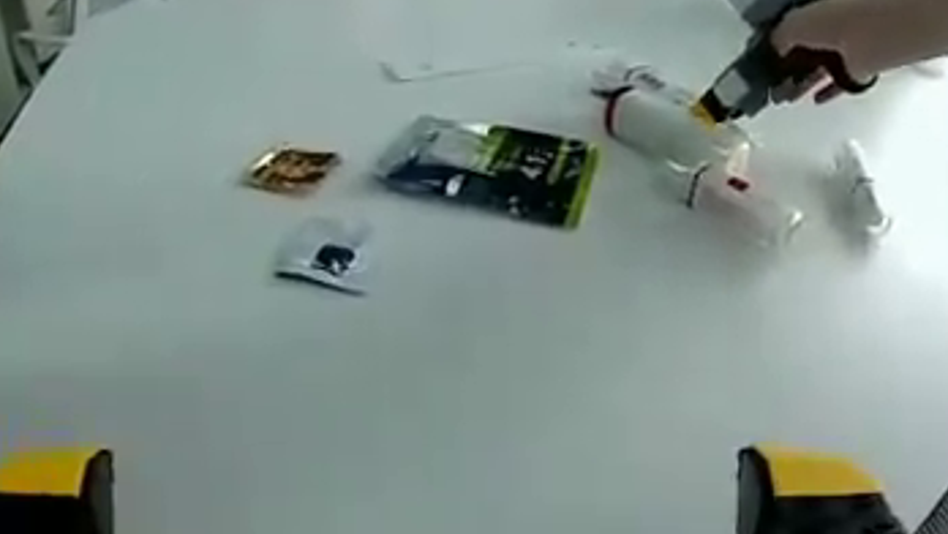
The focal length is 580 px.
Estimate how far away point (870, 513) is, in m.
0.07
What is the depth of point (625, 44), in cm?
69.9
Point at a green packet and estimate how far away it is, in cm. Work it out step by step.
Location: (527, 175)
Edge pixels: (393, 141), (586, 189)
Span in pixels = √((586 − 393)² + (189 − 141)²) = 199 px
Physical span ≈ 16.0 cm
Distance from the camera = focal length × physical span / span in pixels = 580 × 16.0 / 199 = 46.6 cm
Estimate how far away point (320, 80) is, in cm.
59.3
